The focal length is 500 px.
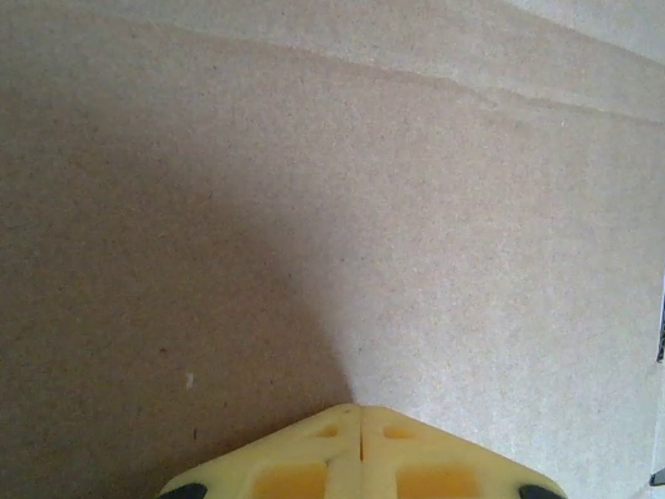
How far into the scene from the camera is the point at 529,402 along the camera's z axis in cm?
13.7

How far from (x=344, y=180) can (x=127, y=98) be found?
3.8 cm

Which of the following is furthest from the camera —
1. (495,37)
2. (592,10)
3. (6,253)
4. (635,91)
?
(635,91)

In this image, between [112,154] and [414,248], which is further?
[414,248]

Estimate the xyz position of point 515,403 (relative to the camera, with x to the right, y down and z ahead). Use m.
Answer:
(0.049, 0.042, 0.132)

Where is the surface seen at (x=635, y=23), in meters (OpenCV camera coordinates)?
(0.093, -0.070, 0.149)

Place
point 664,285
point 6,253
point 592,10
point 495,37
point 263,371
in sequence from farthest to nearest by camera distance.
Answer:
point 664,285
point 592,10
point 495,37
point 263,371
point 6,253

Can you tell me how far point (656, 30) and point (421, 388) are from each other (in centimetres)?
14.2

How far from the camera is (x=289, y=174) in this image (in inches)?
3.26

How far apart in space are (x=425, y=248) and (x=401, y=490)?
0.161 ft

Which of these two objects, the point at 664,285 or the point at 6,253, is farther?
the point at 664,285

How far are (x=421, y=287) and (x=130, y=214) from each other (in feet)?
0.198

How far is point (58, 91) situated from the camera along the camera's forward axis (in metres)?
0.062

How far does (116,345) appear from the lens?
0.228ft

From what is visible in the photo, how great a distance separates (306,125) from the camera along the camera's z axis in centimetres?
8.4

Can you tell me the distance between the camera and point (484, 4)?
0.349ft

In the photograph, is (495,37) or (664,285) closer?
(495,37)

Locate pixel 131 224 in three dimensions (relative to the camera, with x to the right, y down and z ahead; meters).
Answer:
(-0.027, -0.003, 0.069)

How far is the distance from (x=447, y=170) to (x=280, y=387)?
5.6 centimetres

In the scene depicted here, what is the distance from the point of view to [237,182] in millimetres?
77

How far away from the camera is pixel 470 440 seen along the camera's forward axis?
0.122 m

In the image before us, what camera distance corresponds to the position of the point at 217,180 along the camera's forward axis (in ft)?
0.247

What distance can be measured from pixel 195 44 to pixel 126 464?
0.061 metres
